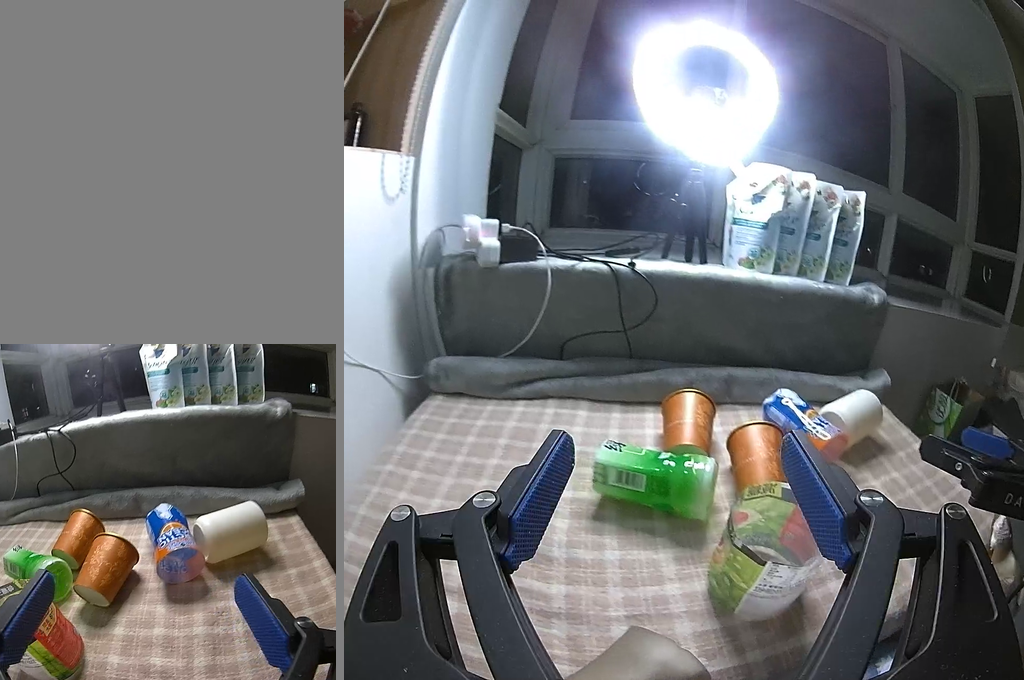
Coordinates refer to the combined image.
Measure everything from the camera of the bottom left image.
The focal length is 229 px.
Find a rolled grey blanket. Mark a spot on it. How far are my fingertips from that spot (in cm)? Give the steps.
Where the fingertips would meet: at (144, 572), depth ~ 12.9 cm
Rolled grey blanket: at (141, 502), depth ~ 45.3 cm
Forward = object depth - fingertip depth = 45.3 - 12.9 = 32.4 cm
Right of the fingertips ~ -0.4 cm
Down from the fingertips ~ -5.3 cm
Distance = sqrt(forward**2 + right**2 + down**2) = sqrt(32.4**2 + (-0.4)**2 + (-5.3)**2) = 32.8 cm
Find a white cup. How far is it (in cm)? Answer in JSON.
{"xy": [230, 531], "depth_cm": 29.0}
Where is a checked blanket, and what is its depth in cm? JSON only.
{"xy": [178, 646], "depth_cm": 21.6}
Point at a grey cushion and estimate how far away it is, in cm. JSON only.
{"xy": [141, 453], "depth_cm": 44.6}
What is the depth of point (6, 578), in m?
0.35
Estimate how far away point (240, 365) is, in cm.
42.7
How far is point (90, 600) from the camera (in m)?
0.28
